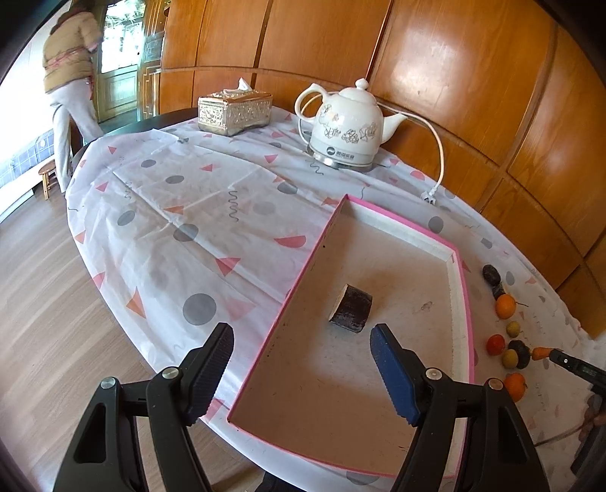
**Question:** Which is at less depth: the tray located at 464,295 or the single dark cylindrical chunk located at 351,309?
**Answer:** Out of the tray located at 464,295 and the single dark cylindrical chunk located at 351,309, closest to the camera is the single dark cylindrical chunk.

**Question:** How do the white electric kettle located at 349,125 and pixel 129,368 compare, which is closer to the camera?
**Answer:** Measured from the camera, the closer of the white electric kettle located at 349,125 and pixel 129,368 is pixel 129,368.

**Question:** What distance is the silver tissue box located at 235,112 from the camera at? Answer in cm. Round it.
**Answer:** The camera's distance to the silver tissue box located at 235,112 comes out to 45 cm.

**Question:** Quick one: depth of pixel 431,120? Answer in cm. Round it.
**Answer:** Pixel 431,120 appears at a camera distance of 41 cm.

**Question:** Please tell me whether pixel 302,383 or pixel 471,260 is farther from the camera.
**Answer:** Measured from the camera, the farther of pixel 302,383 and pixel 471,260 is pixel 471,260.

